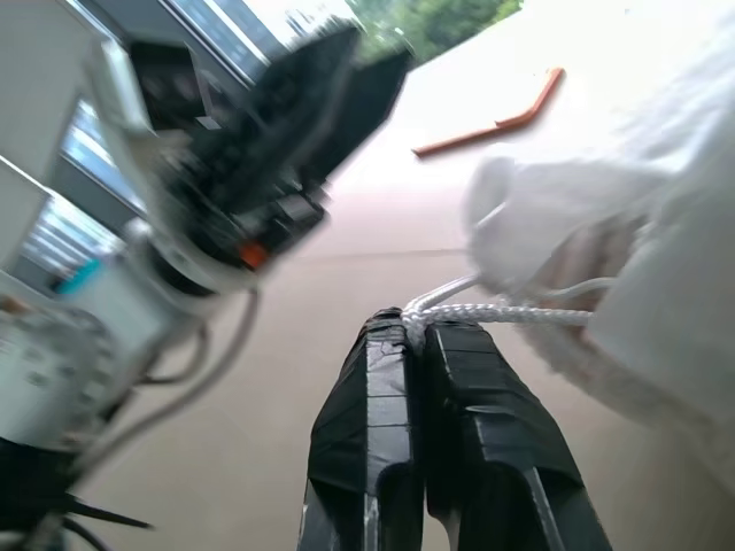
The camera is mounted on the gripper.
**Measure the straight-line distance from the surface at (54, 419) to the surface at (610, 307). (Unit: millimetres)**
Roughly 210 millimetres.

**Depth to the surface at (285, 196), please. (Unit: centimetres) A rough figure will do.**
Maybe 17 centimetres.

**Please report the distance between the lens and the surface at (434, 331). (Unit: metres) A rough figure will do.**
The surface at (434, 331) sits about 0.08 metres away.

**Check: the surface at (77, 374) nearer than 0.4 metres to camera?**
yes

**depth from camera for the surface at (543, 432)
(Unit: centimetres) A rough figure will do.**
Close to 6 centimetres.

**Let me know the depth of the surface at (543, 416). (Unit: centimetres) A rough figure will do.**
Approximately 6 centimetres.

